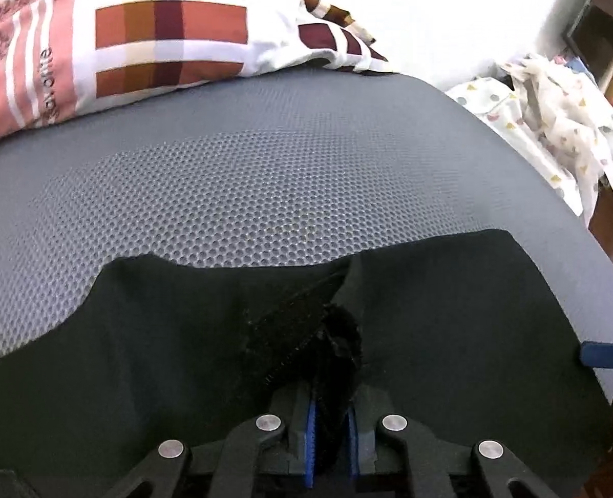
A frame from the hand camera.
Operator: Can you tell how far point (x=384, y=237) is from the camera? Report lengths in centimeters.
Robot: Roughly 21.8 cm.
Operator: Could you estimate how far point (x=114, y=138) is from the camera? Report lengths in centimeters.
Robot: Around 23.2 cm.
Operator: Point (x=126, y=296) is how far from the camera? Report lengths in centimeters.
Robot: About 11.8 cm.
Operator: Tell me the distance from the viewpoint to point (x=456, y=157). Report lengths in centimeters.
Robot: Somewhere near 34.5 cm.
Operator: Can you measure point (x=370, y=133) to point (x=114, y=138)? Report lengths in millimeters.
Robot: About 255 mm, straight-line.
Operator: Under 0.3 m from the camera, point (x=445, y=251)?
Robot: Yes.
